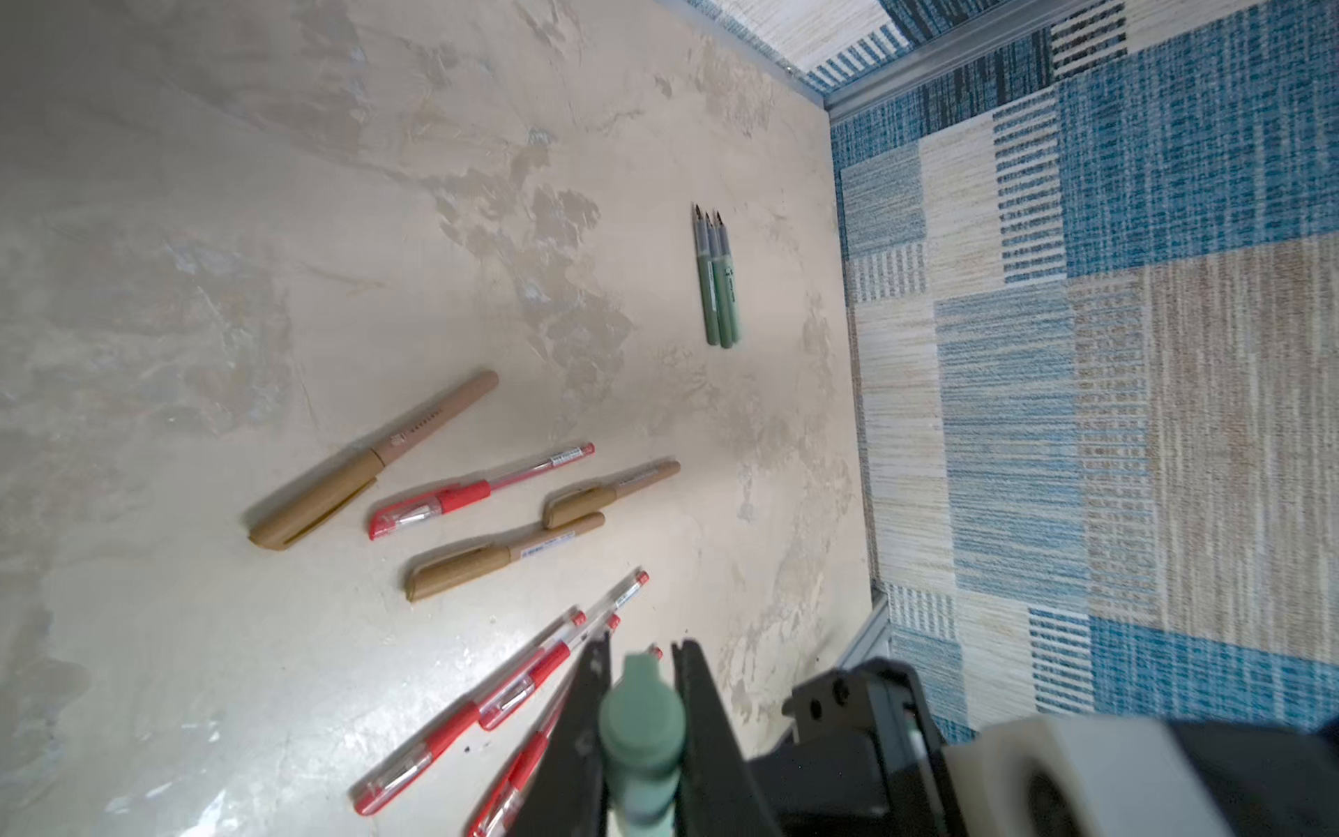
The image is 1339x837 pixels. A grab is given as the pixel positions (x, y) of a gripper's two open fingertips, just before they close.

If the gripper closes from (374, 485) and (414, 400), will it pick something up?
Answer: No

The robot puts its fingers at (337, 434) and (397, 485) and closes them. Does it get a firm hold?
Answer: Yes

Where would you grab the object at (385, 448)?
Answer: [[372, 415], [413, 469]]

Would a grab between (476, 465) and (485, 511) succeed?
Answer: Yes

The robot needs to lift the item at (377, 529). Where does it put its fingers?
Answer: [[478, 453], [485, 524]]

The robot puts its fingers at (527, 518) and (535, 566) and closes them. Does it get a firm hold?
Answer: Yes

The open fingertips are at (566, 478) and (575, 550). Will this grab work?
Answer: Yes

